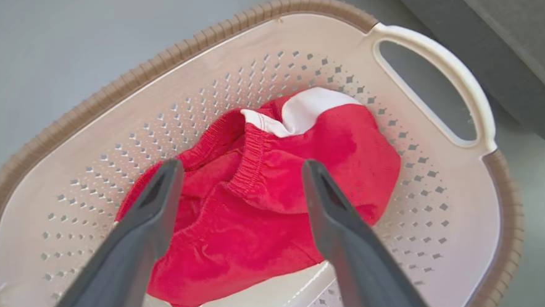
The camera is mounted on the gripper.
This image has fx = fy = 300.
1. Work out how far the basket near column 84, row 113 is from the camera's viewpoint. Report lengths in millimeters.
151 mm
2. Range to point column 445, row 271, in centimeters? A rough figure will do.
22 cm
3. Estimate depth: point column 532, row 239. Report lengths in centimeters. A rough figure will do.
39 cm
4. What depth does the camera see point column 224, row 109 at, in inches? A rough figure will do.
10 in
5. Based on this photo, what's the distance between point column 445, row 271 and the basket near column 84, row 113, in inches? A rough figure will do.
10 in
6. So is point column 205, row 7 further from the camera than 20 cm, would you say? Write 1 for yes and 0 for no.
1
